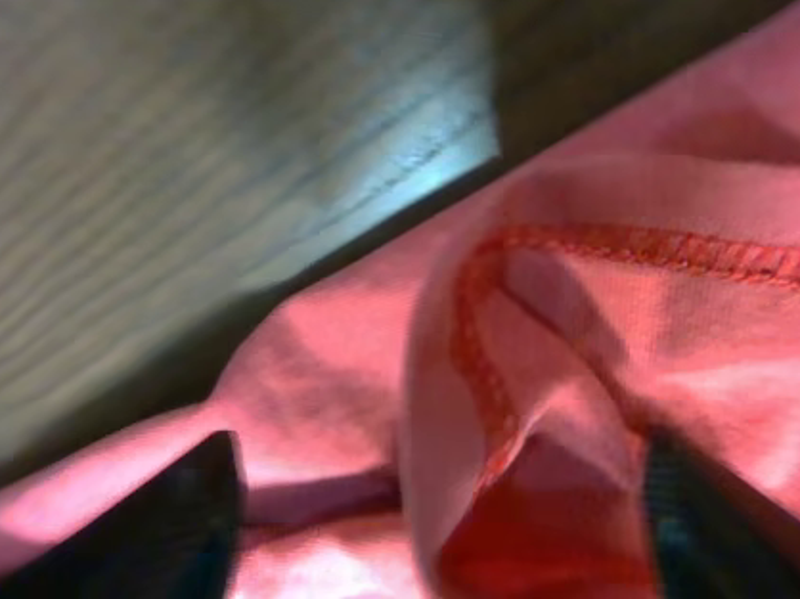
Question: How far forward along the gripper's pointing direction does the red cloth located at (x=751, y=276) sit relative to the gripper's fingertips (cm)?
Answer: Around 2.9 cm forward.

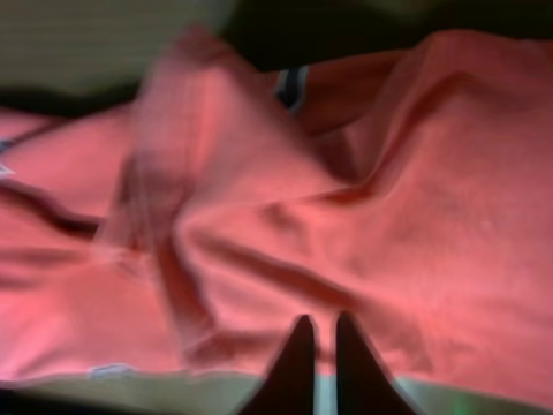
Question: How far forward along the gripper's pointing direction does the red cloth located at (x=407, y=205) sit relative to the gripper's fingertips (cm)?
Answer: Around 6.0 cm forward.

